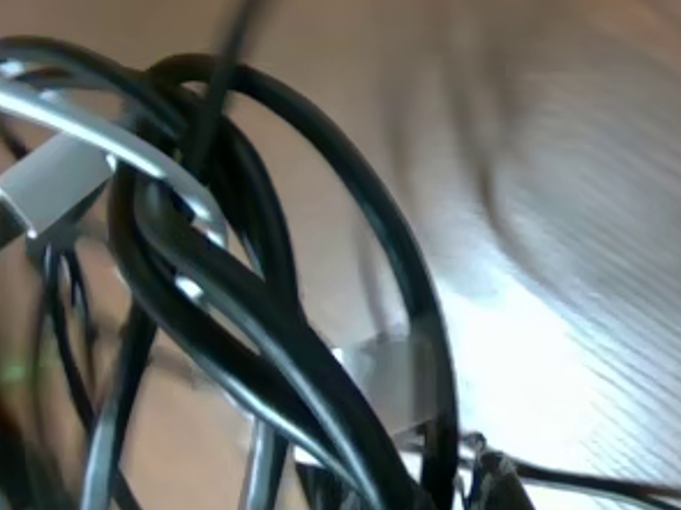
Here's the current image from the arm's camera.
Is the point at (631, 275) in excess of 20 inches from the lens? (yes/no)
no

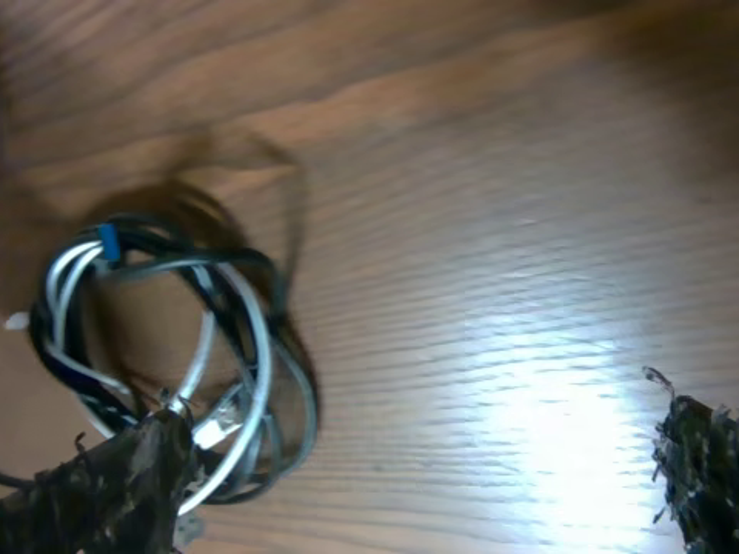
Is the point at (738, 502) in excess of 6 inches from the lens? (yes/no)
no

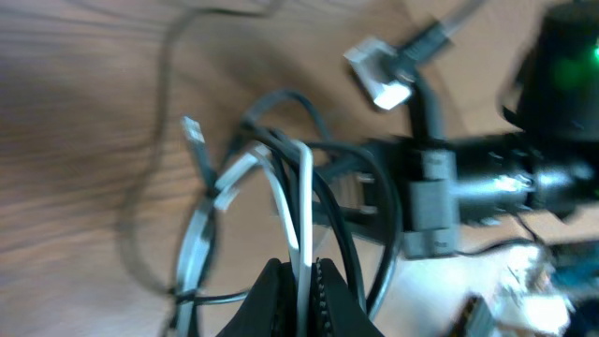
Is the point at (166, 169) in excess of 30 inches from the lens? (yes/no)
no

